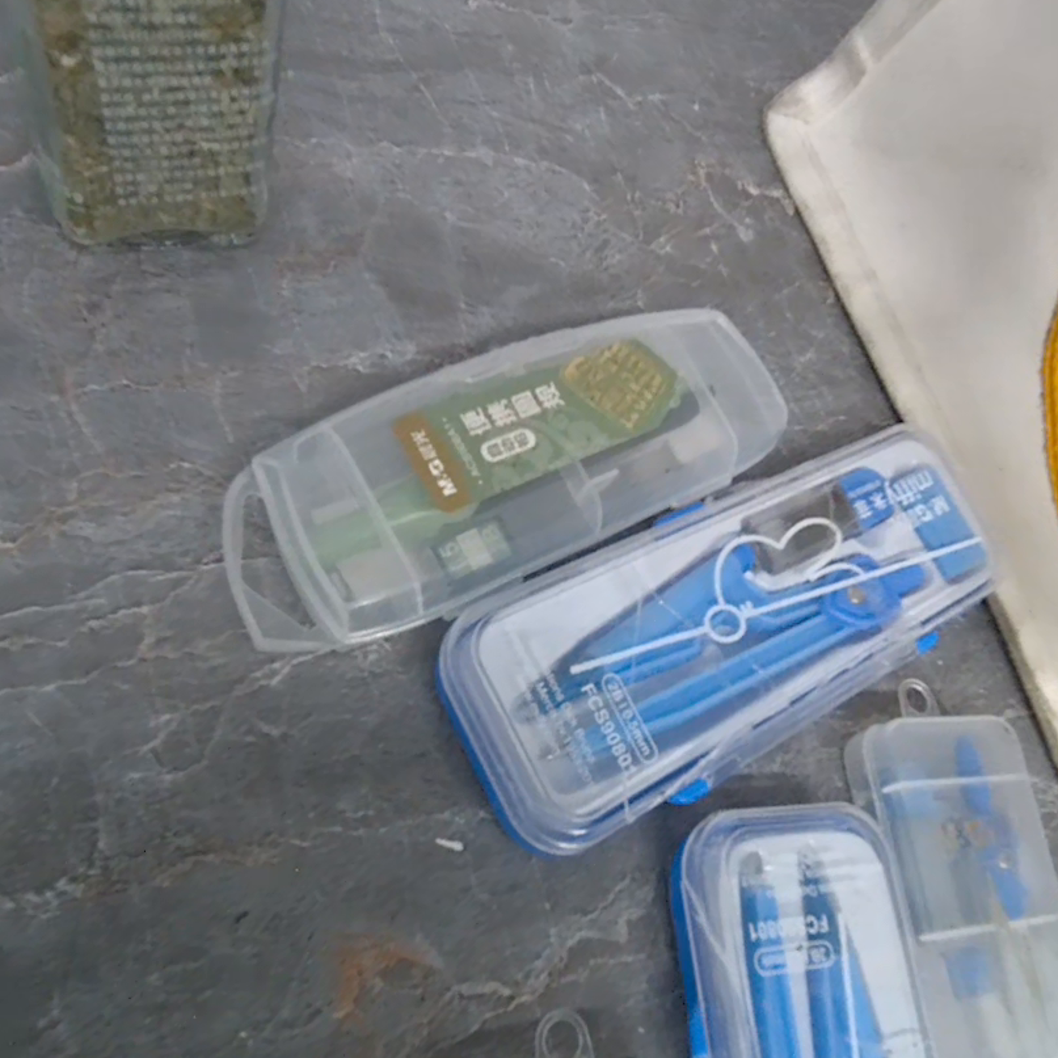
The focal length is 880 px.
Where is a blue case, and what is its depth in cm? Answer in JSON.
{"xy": [677, 649], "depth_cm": 19.0}
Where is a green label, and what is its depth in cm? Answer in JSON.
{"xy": [519, 425], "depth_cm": 19.0}
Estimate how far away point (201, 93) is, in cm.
15.9
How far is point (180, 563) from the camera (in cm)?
17.1
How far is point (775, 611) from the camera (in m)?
0.205
